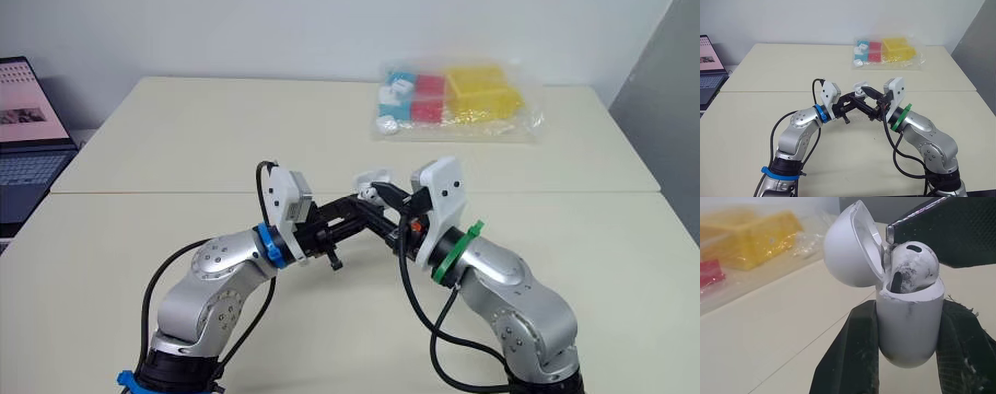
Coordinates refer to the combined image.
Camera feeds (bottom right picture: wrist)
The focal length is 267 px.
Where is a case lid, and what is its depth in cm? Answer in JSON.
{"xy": [851, 244], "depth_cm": 7.0}
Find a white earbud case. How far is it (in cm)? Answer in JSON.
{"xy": [910, 326], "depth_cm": 7.3}
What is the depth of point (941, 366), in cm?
8.0
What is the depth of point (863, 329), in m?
0.073
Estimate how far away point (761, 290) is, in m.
0.405
